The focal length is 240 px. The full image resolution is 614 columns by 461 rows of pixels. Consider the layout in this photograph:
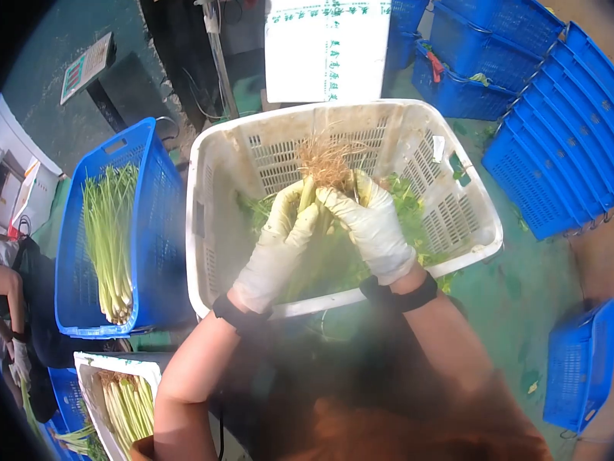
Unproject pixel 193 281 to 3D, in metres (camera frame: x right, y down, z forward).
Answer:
(-0.218, 0.095, 0.403)

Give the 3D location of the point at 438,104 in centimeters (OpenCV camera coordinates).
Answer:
(66.7, -67.2, 96.8)

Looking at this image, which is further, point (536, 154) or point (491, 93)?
point (491, 93)

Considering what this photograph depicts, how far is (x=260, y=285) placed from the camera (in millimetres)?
256

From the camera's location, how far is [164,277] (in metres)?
0.58

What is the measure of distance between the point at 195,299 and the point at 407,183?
739mm

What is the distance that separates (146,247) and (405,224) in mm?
791

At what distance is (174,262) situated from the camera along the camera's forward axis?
2.162ft

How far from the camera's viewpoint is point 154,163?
1.794ft

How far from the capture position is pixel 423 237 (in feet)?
2.42

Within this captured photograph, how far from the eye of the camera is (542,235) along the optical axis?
2.339ft

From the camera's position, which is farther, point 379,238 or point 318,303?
point 318,303

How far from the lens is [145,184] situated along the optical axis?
49.0 centimetres

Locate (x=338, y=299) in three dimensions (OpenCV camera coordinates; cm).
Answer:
(5.1, 11.6, 37.9)

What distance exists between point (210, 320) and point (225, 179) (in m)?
0.52

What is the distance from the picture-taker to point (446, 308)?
0.765 feet

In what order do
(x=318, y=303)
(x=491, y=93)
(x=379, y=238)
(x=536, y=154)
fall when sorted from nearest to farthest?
(x=379, y=238)
(x=318, y=303)
(x=536, y=154)
(x=491, y=93)

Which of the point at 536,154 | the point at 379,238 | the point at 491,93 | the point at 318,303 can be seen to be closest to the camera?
the point at 379,238

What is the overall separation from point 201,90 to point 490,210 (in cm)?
116.7

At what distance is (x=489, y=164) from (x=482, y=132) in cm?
33.4

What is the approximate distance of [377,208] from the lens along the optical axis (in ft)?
0.78

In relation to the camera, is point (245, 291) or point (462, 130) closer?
point (245, 291)

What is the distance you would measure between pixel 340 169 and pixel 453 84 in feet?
3.58
